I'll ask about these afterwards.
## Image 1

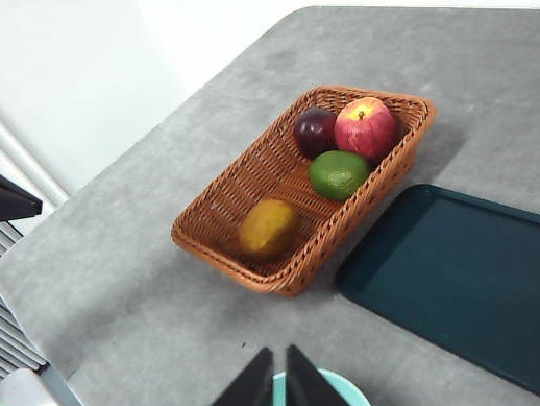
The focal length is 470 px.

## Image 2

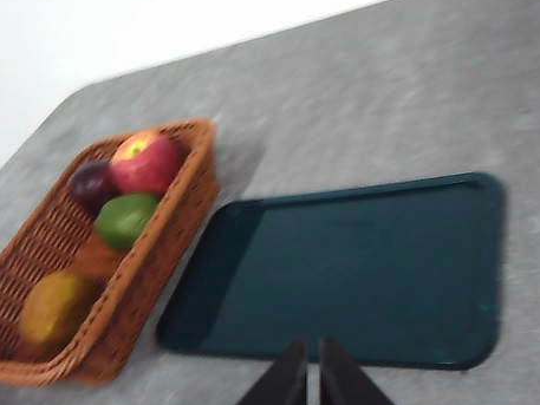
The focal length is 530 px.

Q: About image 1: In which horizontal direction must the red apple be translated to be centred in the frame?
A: left
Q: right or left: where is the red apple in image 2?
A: left
